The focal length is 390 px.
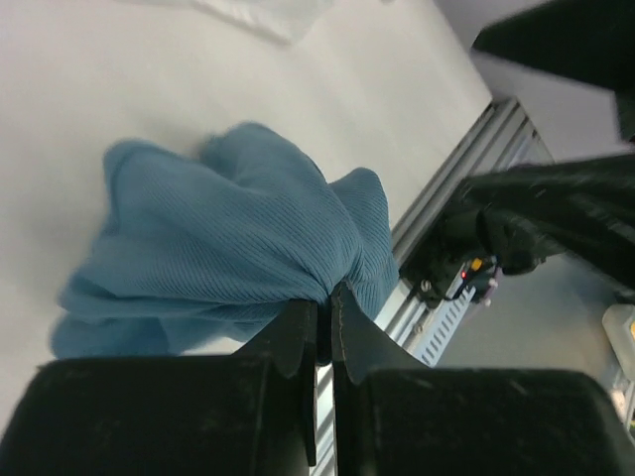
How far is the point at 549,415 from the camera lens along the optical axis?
3.1 centimetres

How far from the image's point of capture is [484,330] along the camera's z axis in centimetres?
53.9

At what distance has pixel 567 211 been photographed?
0.142 metres

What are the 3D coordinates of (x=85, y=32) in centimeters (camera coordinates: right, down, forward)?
(-19.8, -17.3, 32.0)

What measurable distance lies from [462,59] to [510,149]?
0.532 ft

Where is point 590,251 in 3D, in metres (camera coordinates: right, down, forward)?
(0.105, 0.005, 0.150)

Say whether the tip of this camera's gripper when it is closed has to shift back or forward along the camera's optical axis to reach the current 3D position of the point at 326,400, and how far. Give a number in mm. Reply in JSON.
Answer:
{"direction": "back", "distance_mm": 29}

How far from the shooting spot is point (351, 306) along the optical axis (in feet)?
0.363

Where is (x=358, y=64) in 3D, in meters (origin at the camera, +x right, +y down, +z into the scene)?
(0.045, -0.215, 0.478)

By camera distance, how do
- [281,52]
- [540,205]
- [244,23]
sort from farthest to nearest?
[281,52] > [244,23] > [540,205]

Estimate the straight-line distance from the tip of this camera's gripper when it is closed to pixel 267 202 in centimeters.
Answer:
4.0

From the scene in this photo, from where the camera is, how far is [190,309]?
0.150 m

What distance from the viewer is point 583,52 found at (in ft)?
0.617

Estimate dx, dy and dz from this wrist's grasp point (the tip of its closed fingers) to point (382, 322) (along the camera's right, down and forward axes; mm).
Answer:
(68, 78, 297)

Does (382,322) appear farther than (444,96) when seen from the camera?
No

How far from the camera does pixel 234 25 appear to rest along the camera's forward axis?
1.290ft

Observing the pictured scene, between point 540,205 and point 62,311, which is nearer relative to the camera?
point 540,205

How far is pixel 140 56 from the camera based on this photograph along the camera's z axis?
341 mm

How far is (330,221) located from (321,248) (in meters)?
0.015

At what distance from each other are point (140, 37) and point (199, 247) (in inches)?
11.47

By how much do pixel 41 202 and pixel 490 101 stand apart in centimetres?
62.5

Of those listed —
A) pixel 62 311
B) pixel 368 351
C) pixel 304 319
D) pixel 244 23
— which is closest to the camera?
pixel 368 351

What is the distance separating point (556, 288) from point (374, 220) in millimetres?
616

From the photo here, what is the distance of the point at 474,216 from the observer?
18.14 inches

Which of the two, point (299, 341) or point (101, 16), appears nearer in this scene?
point (299, 341)

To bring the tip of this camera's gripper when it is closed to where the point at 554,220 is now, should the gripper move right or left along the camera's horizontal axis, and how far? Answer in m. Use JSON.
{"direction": "right", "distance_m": 0.088}

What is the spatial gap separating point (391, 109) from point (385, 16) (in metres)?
0.133
